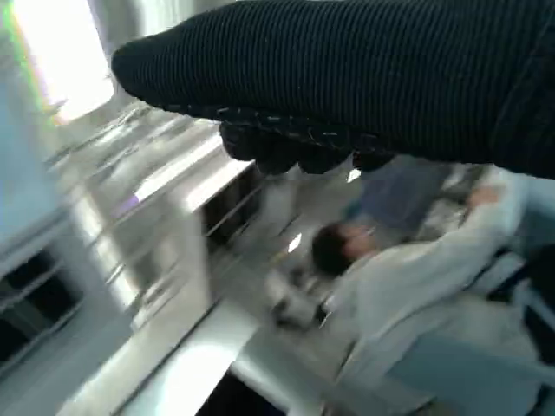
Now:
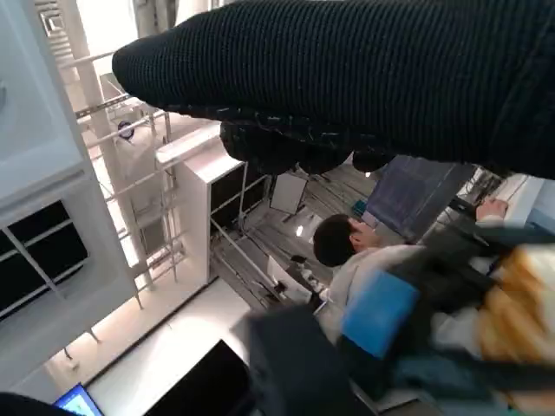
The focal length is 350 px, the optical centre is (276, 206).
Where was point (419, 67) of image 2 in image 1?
on the gripper
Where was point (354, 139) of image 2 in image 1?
on the gripper
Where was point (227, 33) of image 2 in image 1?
on the gripper
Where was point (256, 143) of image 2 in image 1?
on the gripper
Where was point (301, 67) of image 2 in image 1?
on the gripper
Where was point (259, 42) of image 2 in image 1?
on the gripper
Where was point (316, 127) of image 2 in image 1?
on the gripper
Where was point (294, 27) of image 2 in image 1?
on the gripper
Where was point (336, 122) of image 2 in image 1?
on the gripper
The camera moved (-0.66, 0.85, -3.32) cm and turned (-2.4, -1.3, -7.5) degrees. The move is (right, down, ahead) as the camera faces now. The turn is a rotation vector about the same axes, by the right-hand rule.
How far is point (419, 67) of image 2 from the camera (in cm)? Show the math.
Same point in image 1: it moves with the camera, so can't triangulate
Depth ≈ 5.3 cm
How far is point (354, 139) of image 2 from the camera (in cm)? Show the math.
Same point in image 1: it moves with the camera, so can't triangulate
Depth ≈ 6.3 cm
